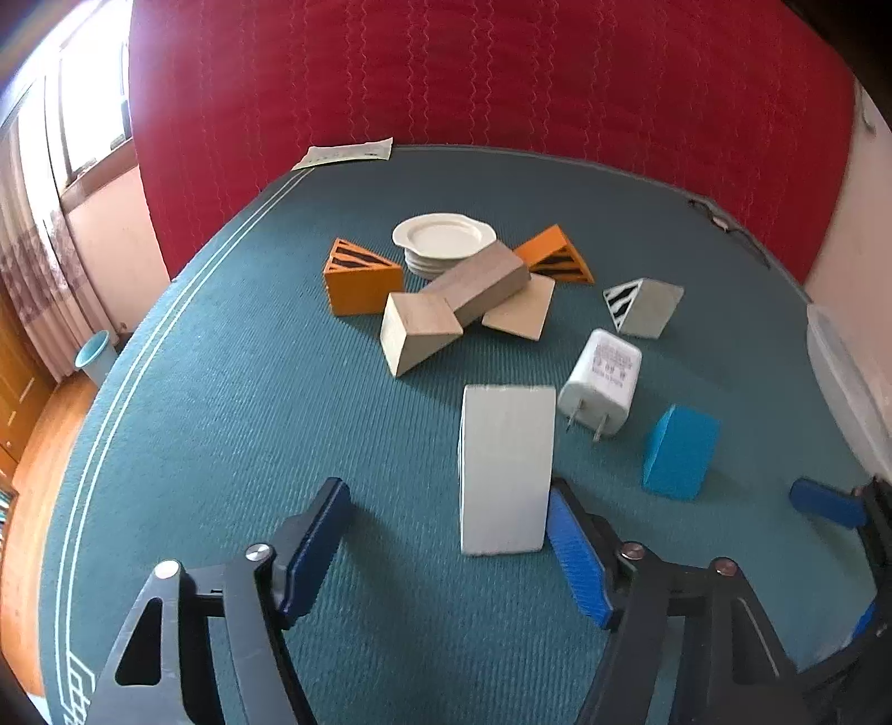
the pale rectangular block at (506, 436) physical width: 0.030 m.
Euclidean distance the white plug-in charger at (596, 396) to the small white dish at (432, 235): 0.148 m.
